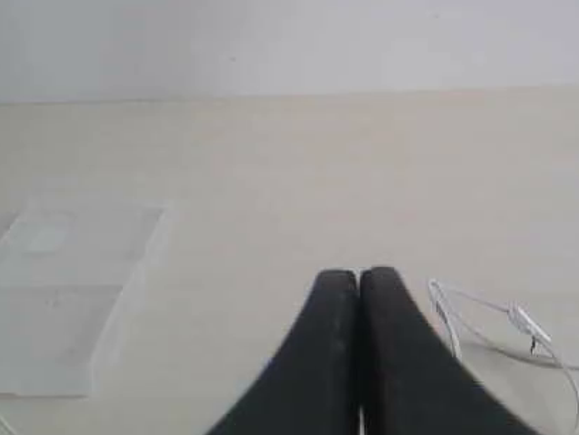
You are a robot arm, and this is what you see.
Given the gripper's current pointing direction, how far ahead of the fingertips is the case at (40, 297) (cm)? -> 28.2
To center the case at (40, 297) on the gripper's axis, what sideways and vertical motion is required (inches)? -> 7.6 left, 7.2 down
